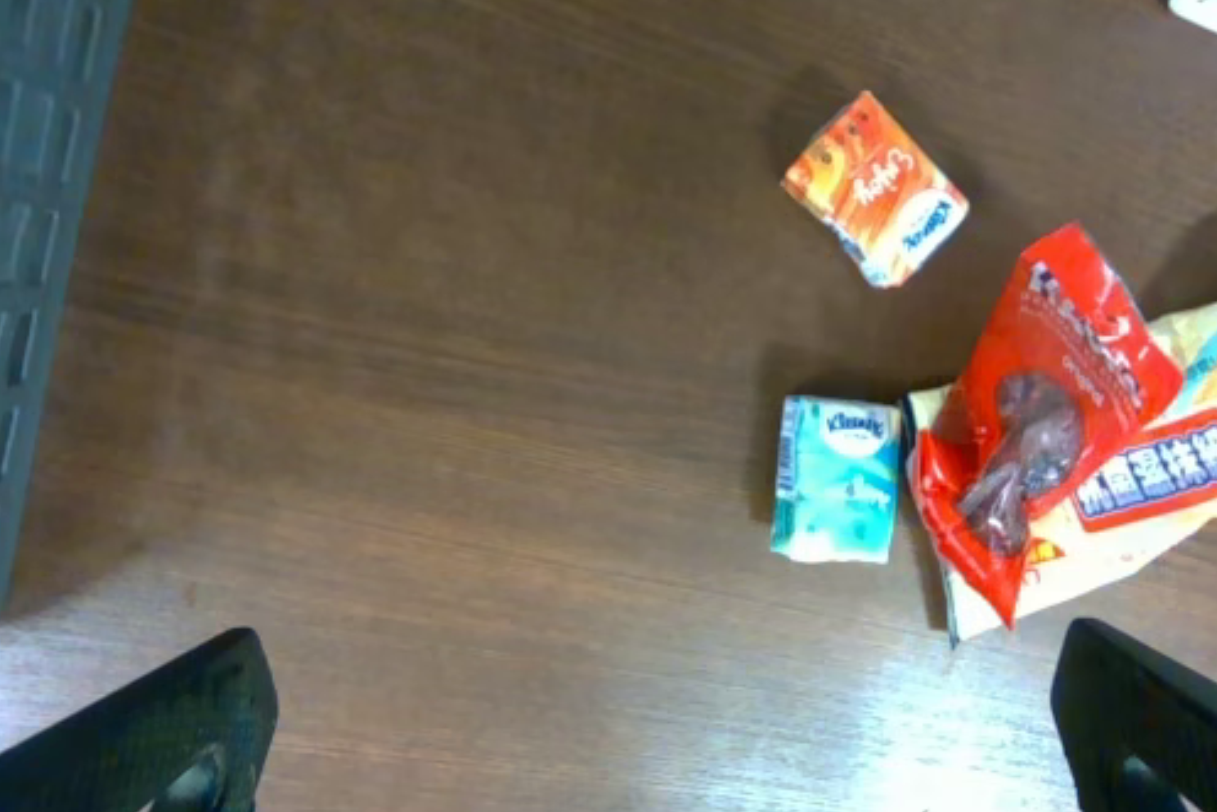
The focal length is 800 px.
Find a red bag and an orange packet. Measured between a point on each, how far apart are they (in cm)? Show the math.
Red bag: pixel (1068, 381), depth ≈ 35.0 cm
Orange packet: pixel (867, 180), depth ≈ 35.7 cm
Gap across the image ≈ 12.6 cm
Depth gap = 35.7 - 35.0 = 0.7 cm
Distance = √(gap across the image² + depth gap²) = √(12.6² + 0.7²) = 12.6 cm
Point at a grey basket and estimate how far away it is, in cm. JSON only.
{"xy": [6, 15], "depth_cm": 23.7}
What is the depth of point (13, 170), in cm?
25.9
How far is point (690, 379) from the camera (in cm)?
38.1
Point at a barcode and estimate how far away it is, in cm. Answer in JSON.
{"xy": [791, 408], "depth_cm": 37.4}
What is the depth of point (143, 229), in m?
0.33
